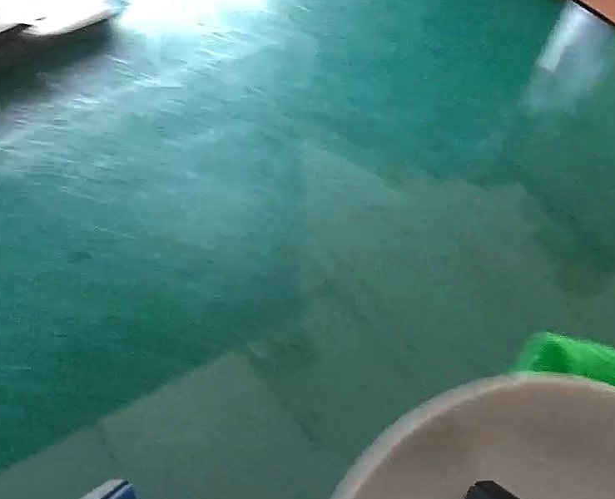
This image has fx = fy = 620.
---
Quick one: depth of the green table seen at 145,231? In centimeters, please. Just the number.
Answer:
22.0
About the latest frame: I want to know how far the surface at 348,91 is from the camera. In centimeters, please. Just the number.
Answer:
28.1
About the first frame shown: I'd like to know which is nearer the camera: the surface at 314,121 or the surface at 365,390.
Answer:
surface at 365,390
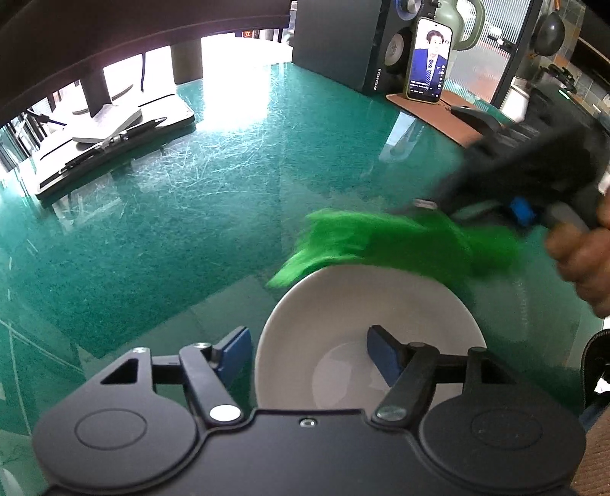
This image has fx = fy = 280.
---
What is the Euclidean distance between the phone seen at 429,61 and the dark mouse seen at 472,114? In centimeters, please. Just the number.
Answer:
11.5
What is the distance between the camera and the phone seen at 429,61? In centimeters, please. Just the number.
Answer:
34.8
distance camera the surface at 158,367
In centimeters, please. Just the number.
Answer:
8.2
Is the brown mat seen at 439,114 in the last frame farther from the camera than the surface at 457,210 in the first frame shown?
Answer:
Yep
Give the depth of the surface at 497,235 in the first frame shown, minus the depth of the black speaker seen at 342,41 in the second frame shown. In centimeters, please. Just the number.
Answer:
-11.6
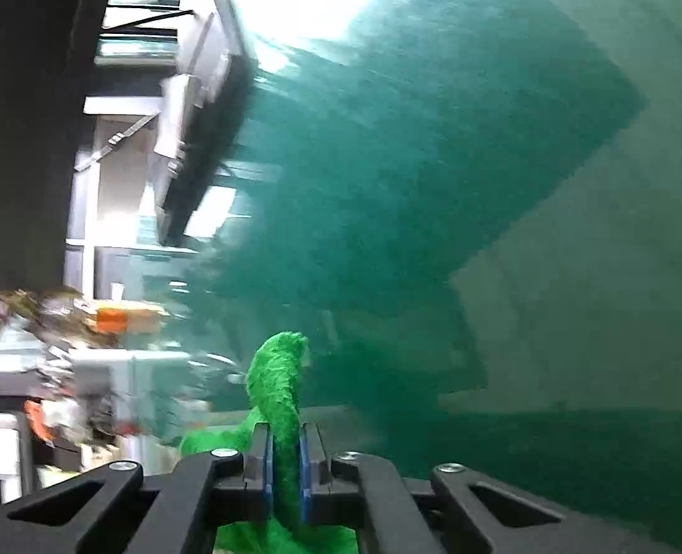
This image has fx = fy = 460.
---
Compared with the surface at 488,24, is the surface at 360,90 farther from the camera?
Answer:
Yep
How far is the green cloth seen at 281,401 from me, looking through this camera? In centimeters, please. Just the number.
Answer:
13.3
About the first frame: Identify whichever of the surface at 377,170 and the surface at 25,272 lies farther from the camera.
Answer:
surface at 377,170
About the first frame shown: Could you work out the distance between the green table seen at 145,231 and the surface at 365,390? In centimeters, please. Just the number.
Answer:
9.8
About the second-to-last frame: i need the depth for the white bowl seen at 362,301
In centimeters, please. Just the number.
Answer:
15.1
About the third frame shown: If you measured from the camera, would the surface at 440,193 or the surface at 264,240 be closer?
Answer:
surface at 440,193
